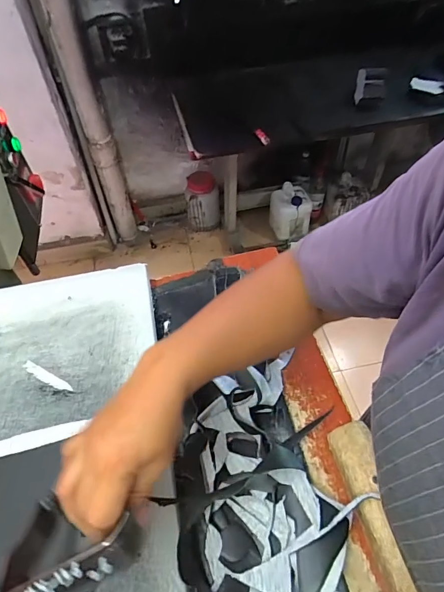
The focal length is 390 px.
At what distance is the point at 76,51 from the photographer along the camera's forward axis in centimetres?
135.8

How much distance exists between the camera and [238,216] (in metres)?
2.024

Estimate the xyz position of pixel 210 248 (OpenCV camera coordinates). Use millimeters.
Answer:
(-59, -253, 2063)

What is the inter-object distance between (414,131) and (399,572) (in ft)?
5.269

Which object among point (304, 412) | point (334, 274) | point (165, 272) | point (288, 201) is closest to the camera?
point (334, 274)

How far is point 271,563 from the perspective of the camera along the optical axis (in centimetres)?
37.9

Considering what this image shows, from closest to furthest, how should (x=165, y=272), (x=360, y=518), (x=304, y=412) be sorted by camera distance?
(x=360, y=518), (x=304, y=412), (x=165, y=272)

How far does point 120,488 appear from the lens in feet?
0.950

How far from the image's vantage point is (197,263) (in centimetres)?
204.3

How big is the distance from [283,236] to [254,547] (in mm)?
1676

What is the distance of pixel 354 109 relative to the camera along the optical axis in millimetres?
1345

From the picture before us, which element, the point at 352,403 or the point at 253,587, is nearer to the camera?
the point at 253,587

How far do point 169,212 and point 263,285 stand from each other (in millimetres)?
1903

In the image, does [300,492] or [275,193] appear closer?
[300,492]

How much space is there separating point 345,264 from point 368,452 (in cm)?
20.7

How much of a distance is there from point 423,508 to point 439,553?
0.98 inches

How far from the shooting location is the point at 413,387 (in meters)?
0.265

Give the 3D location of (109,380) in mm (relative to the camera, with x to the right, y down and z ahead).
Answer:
(-140, 104, 484)

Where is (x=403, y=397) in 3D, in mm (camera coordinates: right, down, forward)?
(126, 70, 271)

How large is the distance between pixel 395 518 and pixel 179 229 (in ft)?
6.347

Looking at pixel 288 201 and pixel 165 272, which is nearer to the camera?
pixel 288 201

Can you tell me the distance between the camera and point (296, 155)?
1919 mm

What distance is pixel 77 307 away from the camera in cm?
55.6
